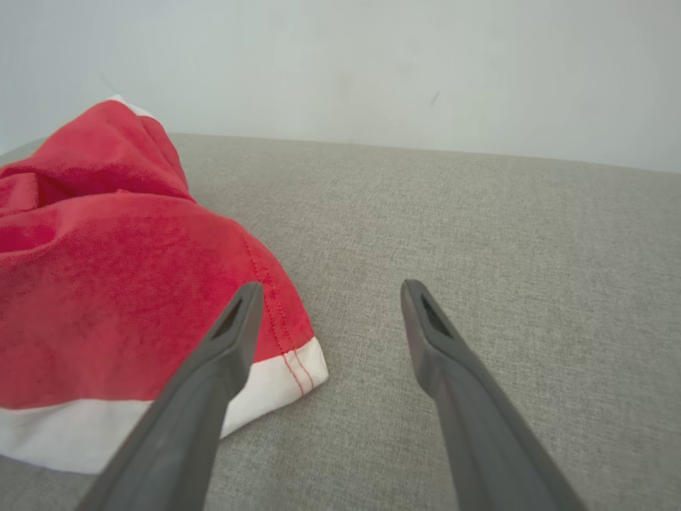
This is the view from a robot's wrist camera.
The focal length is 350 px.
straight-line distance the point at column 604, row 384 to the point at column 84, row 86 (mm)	805
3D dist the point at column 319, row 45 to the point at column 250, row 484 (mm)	466
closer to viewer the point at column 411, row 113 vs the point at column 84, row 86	point at column 411, row 113
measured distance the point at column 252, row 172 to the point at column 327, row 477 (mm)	235
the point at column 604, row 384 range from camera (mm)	142
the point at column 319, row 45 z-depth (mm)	436
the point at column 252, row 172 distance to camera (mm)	293
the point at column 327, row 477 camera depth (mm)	126
